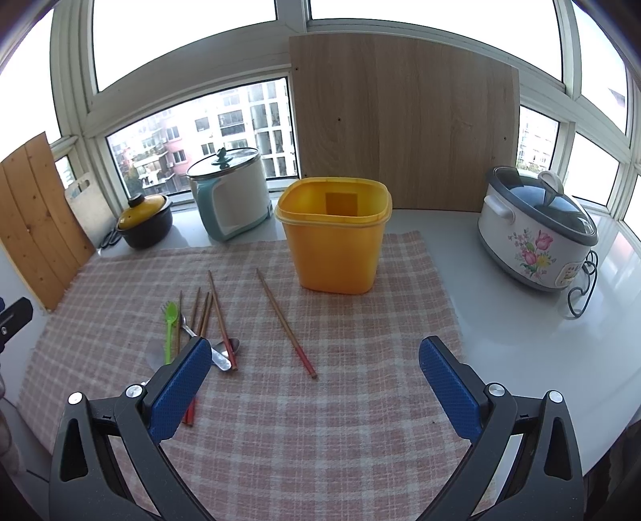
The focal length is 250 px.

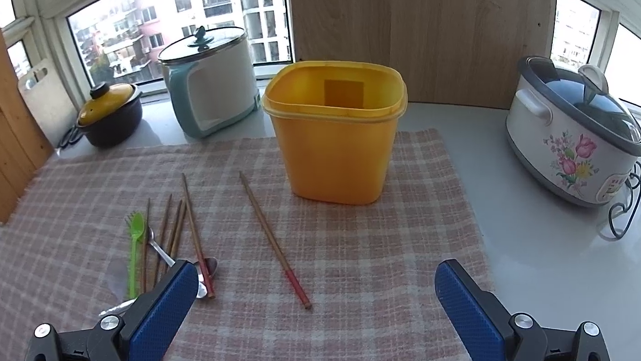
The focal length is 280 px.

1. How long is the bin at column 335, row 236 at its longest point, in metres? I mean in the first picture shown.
0.174
